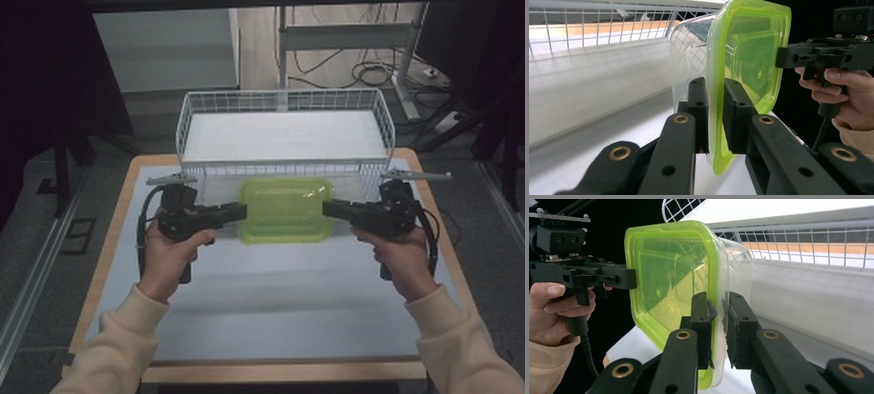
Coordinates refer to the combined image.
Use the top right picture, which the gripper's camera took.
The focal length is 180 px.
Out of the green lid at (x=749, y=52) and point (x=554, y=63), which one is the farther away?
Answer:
point (x=554, y=63)
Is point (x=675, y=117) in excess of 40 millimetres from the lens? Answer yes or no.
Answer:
Yes
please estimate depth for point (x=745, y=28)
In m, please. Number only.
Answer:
0.17
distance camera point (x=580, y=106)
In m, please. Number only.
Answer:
0.27
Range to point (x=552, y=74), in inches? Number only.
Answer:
11
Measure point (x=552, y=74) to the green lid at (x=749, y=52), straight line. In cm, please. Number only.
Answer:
30
